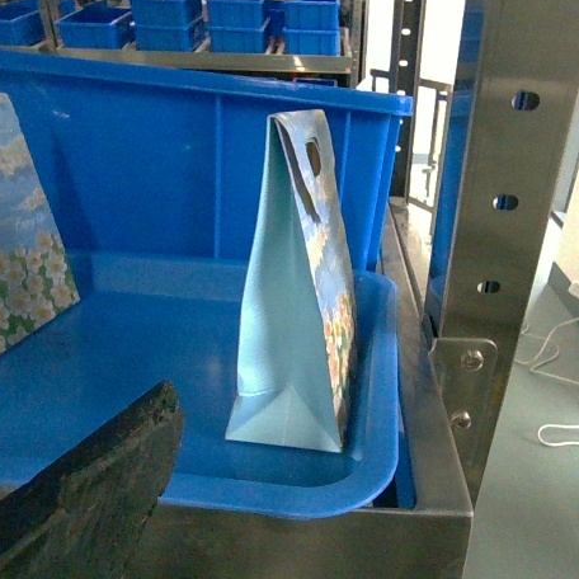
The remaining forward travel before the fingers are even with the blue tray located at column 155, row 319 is 0.237 metres.
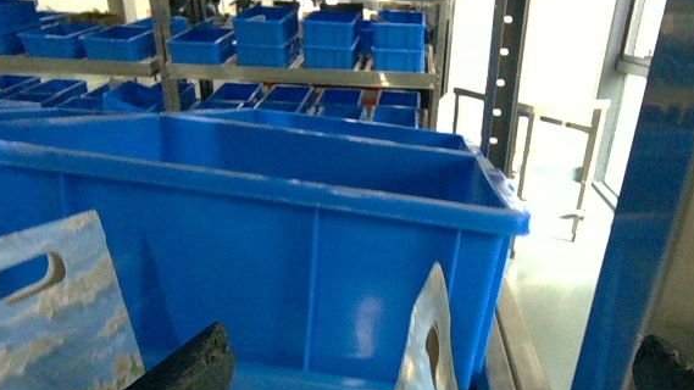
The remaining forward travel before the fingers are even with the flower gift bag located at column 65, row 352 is 0.120 metres.
